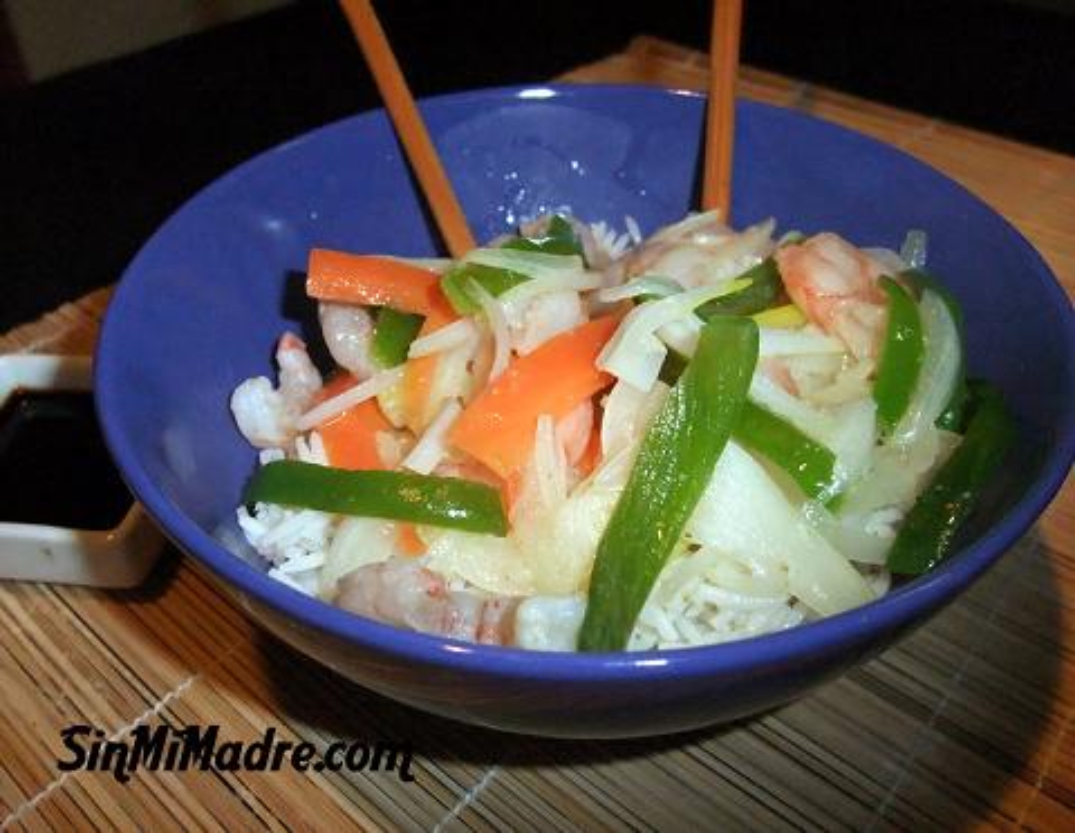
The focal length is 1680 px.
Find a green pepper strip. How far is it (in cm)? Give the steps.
Position in the image: (668, 480)
Edge pixels: (590, 650), (742, 319)
Span in pixels = √((742 − 590)² + (650 − 319)²) = 364 px
Real span ≈ 5.7 cm
Depth = focal length × real span ÷ span in pixels = 1680 × 5.7 ÷ 364 = 26.3 cm
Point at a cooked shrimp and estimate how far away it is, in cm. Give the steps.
Position in the image: (426, 603)
Edge pixels: (341, 581), (513, 625)
Span in pixels = √((513 − 341)² + (625 − 581)²) = 178 px
Real span ≈ 2.7 cm
Depth = focal length × real span ÷ span in pixels = 1680 × 2.7 ÷ 178 = 25.5 cm
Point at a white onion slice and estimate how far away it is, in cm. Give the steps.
Position in the image: (932, 370)
Edge pixels: (912, 444), (946, 305)
Span in pixels = √((946 − 912)² + (444 − 305)²) = 143 px
Real span ≈ 2.5 cm
Depth = focal length × real span ÷ span in pixels = 1680 × 2.5 ÷ 143 = 29.4 cm
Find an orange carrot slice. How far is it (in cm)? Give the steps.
Position in the image: (534, 397)
Edge pixels: (469, 453), (617, 319)
Span in pixels = √((617 − 469)² + (453 − 319)²) = 200 px
Real span ≈ 3.3 cm
Depth = focal length × real span ÷ span in pixels = 1680 × 3.3 ÷ 200 = 27.7 cm
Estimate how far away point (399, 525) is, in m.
0.28
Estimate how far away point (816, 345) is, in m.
0.29
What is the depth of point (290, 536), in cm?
28.8
